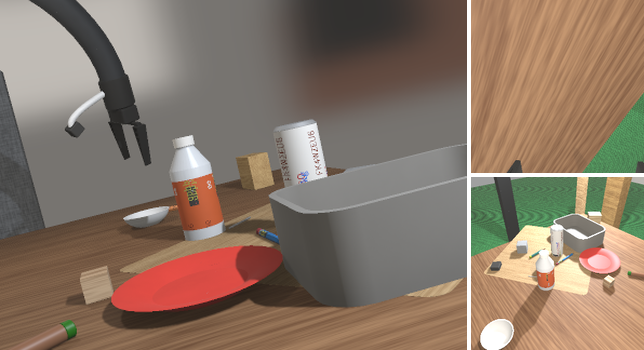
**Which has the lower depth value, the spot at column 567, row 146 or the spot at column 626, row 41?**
spot at column 626, row 41

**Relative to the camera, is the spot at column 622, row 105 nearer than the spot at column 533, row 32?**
No.

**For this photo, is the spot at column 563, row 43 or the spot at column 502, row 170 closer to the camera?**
spot at column 563, row 43

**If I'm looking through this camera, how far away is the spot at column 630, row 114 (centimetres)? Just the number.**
143.8

